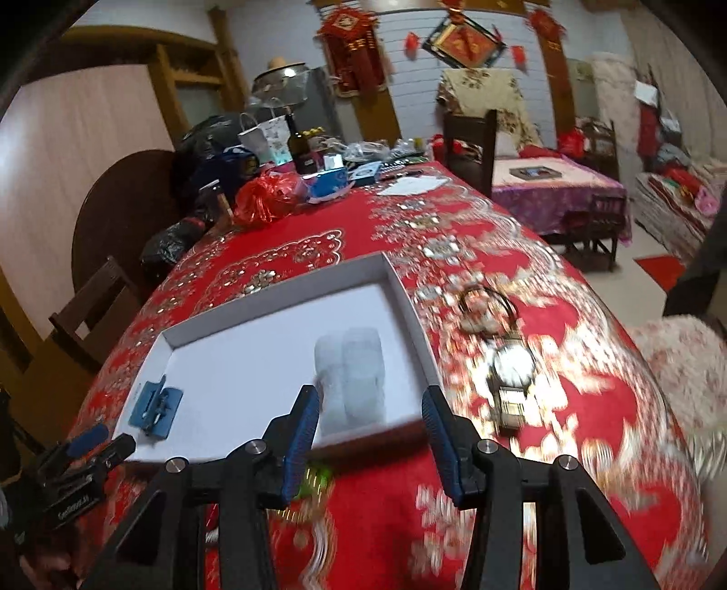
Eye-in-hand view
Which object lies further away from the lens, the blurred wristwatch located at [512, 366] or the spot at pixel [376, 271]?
The spot at pixel [376, 271] is deeper.
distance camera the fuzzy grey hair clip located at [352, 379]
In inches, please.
Roughly 7.2 inches from the viewpoint.
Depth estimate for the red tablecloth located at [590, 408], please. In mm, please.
Around 147 millimetres.
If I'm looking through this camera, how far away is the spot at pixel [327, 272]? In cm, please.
Maybe 32.2 centimetres.
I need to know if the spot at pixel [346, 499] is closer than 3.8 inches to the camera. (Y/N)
N
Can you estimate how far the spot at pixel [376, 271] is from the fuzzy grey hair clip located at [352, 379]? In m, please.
0.172 metres or so.
